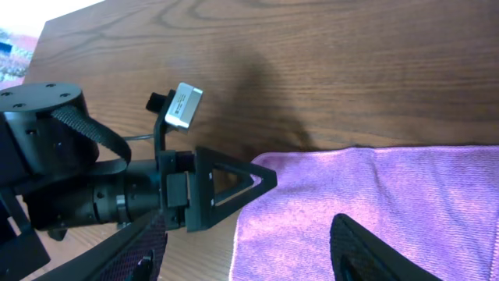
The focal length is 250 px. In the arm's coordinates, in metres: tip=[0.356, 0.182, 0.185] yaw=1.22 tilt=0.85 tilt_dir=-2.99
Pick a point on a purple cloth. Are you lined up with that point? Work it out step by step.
Purple cloth: pixel (418, 192)
Spot straight below the gripper: (337, 222)
Gap right in the picture ≈ 0.074 m
Gap up in the picture ≈ 0.027 m
Picture right, in the arm's axes = (cos(yaw), sin(yaw)) = (cos(1.22), sin(1.22)) = (0.344, 0.939)
Picture up, in the arm's axes = (-sin(yaw), cos(yaw)) = (-0.939, 0.344)
Move = gap right × picture right + gap up × picture up = 0.074 × (0.344, 0.939) + 0.027 × (-0.939, 0.344) = (0.000, 0.079) m
New position = tip + move = (0.356, 0.182) + (0.000, 0.079) = (0.356, 0.261) m
Distance to move = √(0.000² + 0.079²) = 0.079 m
Lined up (within 0.02 m)? 0.079 ≥ 0.02, so no
